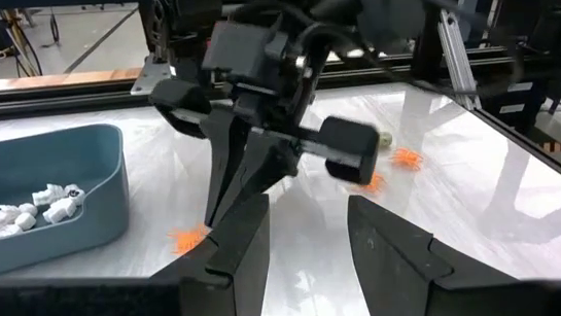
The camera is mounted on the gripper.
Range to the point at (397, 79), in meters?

0.508 meters

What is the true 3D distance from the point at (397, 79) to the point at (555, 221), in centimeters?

30.0 centimeters

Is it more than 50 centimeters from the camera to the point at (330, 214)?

no

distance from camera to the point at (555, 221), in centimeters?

26.4 centimeters

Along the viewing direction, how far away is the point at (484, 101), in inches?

21.1 inches

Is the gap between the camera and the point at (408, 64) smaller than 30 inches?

yes

